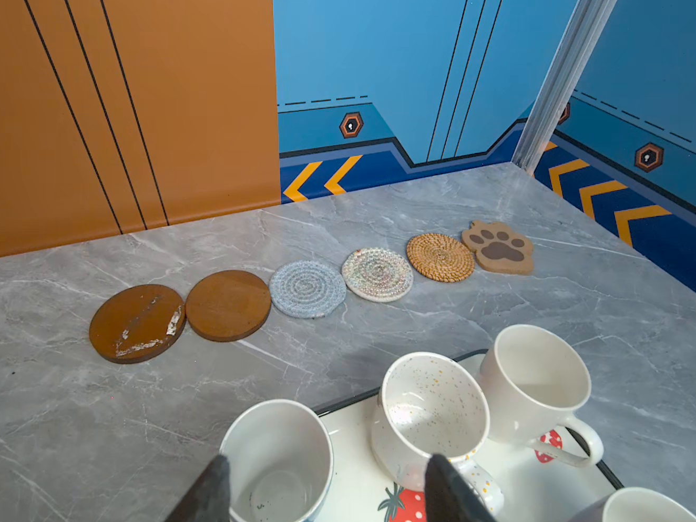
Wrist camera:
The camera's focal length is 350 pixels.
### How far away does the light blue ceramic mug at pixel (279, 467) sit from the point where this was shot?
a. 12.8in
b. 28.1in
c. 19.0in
a. 12.8in

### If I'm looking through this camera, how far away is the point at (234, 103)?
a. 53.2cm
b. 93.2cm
a. 53.2cm

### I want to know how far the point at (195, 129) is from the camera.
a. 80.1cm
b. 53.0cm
b. 53.0cm

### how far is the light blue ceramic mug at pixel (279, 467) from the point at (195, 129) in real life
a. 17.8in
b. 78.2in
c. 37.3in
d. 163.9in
a. 17.8in

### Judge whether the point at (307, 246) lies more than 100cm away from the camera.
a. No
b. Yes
a. No

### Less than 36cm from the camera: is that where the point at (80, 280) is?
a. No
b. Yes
a. No

